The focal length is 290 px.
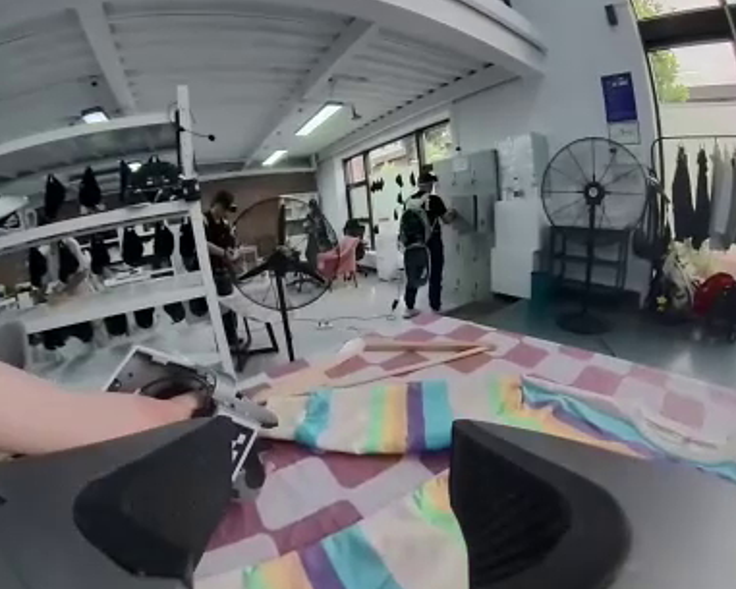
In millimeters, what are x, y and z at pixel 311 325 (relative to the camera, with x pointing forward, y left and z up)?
(3334, 648, -365)

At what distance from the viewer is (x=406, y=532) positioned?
0.218 meters

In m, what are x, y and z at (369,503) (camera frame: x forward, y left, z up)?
(0.259, -0.005, -0.209)

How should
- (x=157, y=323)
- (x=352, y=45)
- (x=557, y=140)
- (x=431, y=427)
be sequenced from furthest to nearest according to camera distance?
(x=557, y=140) → (x=352, y=45) → (x=157, y=323) → (x=431, y=427)

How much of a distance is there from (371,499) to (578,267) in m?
3.260

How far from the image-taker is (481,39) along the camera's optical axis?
185.5 centimetres

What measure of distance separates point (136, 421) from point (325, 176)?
6.060m

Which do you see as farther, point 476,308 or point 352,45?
point 476,308

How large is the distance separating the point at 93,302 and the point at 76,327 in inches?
21.53

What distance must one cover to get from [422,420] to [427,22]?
8.134 feet

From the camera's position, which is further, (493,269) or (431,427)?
(493,269)

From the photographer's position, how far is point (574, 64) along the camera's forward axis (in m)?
2.110

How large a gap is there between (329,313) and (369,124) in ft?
11.423

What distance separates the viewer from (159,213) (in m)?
1.090

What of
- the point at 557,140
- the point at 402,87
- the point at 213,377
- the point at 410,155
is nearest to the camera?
the point at 213,377

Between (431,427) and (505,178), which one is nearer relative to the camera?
(431,427)

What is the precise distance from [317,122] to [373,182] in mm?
2029

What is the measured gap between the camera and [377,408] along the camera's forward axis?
0.398 m

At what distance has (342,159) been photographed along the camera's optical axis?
5311mm

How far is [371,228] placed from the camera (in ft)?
17.534

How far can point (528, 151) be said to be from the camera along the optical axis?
8.361 feet

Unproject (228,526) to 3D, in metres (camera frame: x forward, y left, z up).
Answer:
(0.225, 0.130, -0.230)

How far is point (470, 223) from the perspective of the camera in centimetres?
329.9
